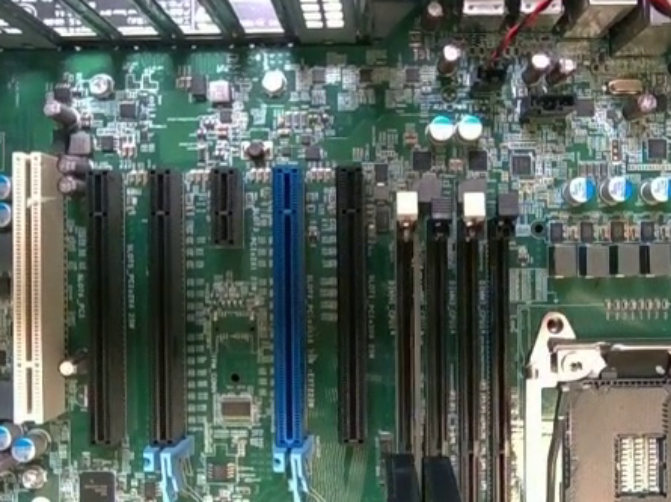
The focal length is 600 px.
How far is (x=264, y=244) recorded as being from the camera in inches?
8.00

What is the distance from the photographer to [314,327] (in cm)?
20.2

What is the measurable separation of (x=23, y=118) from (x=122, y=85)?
0.04 metres

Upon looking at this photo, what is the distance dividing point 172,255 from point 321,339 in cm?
5.7

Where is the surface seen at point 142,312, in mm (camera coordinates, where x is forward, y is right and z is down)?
(205, -65, 21)

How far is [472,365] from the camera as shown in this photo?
0.20 m

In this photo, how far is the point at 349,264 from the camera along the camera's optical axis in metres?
0.19

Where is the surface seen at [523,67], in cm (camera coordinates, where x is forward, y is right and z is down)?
(19.6, 6.4, -6.2)

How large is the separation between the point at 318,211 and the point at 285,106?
0.04 metres

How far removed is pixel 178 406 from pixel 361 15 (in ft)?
0.46

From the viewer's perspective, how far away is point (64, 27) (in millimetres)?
194

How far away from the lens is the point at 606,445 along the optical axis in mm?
193

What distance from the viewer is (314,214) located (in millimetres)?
202

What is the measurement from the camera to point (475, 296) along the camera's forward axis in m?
0.19

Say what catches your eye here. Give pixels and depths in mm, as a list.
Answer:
- CPU socket [638,448]: 192 mm
- motherboard [235,380]: 203 mm
